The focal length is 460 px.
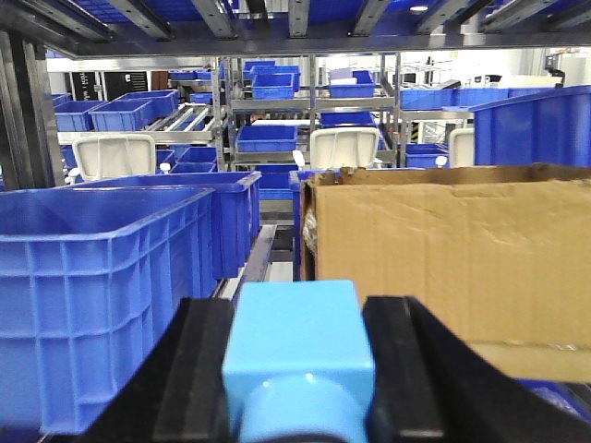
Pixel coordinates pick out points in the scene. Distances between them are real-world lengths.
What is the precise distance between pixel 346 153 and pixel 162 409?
109.33 inches

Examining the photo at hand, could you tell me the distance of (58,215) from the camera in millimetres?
738

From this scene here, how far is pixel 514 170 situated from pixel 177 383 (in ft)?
2.177

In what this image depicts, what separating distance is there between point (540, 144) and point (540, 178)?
213mm

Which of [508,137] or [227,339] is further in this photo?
[508,137]

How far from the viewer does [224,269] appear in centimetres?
79.9

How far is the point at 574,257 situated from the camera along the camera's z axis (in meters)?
0.380

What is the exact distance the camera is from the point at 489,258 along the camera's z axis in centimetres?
39.6

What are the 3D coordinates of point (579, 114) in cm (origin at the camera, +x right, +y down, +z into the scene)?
(44.5, -14.3, 70.1)

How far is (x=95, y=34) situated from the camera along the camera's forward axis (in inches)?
38.83

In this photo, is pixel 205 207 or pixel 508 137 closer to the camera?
pixel 205 207

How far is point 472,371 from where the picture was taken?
0.076 meters

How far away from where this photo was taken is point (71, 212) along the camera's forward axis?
73.9cm

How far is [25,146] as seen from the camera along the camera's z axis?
959mm

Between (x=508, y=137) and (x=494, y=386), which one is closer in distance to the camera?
(x=494, y=386)

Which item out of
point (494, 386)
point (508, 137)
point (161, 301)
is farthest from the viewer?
point (508, 137)

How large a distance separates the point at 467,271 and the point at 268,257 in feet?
1.991

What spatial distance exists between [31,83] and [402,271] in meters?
0.872

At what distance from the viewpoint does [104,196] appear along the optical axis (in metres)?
0.738

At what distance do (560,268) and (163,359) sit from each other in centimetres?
39.2

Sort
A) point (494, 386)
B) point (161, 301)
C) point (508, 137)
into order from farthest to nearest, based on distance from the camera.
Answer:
point (508, 137)
point (161, 301)
point (494, 386)

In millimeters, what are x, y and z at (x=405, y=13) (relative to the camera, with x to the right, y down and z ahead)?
(243, -415, 970)

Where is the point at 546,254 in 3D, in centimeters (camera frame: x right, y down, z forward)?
(21.6, 4.0, 38.5)
